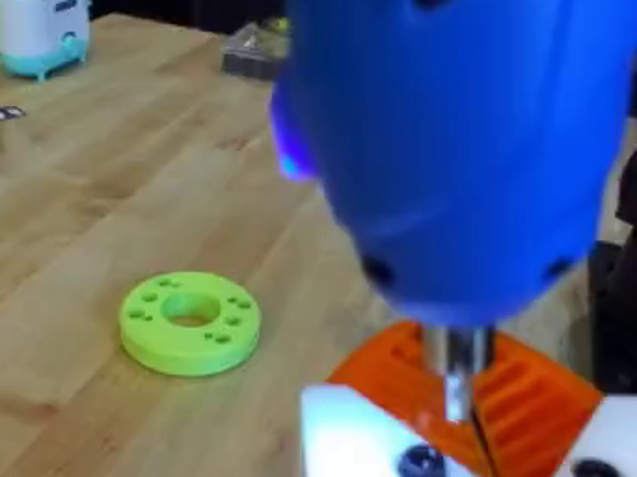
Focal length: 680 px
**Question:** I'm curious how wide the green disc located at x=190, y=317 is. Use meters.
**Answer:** 0.086 m

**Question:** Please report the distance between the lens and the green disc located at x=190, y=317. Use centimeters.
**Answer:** 44.8 cm

